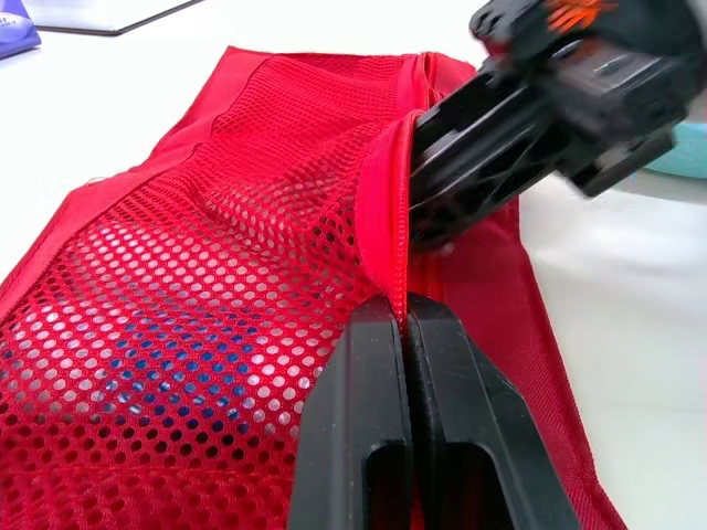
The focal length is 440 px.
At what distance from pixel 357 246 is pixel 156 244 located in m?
0.066

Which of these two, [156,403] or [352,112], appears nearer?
[156,403]

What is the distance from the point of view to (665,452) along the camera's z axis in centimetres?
10.6

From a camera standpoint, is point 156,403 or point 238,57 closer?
point 156,403

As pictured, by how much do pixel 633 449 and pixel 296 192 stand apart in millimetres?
126

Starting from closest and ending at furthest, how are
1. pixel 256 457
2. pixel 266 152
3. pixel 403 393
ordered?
pixel 403 393 < pixel 256 457 < pixel 266 152

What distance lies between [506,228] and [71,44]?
16.64 inches

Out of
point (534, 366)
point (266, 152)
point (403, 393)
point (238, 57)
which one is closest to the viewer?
point (403, 393)

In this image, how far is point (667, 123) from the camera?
9.7cm

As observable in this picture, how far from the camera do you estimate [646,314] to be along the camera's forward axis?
0.141m

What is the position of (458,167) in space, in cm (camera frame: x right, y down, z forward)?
(2.9, -2.9, 12.2)

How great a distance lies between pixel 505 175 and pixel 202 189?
0.367ft

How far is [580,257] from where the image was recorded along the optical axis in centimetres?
16.0

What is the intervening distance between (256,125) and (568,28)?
0.502 feet

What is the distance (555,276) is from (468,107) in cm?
6.6

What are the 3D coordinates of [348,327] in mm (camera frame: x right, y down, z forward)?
(-1, 10, 74)

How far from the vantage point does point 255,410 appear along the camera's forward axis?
0.095 meters

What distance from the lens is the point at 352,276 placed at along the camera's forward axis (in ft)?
0.404

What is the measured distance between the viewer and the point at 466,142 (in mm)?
119

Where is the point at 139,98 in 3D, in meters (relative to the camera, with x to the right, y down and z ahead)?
(-0.141, -0.111, 0.278)

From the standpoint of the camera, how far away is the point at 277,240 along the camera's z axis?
0.135m

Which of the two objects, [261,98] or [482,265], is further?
[261,98]

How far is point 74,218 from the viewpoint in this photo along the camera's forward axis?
163mm
